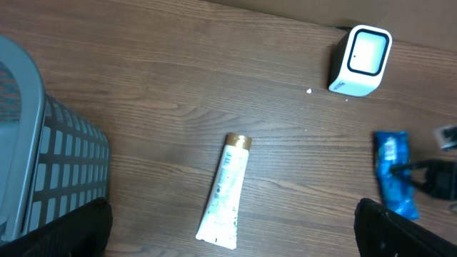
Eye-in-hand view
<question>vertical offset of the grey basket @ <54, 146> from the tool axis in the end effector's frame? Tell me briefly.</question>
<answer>It's 5.0 cm down.</answer>
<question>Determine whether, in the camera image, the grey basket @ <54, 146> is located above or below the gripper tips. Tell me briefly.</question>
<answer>In the camera image, the grey basket @ <54, 146> is above the gripper tips.</answer>
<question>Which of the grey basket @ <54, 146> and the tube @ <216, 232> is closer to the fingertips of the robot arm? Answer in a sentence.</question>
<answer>Considering the grey basket and the tube @ <216, 232>, the one nearest the gripper tips turns out to be the grey basket.</answer>
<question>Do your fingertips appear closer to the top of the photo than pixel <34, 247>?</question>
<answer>Yes.</answer>
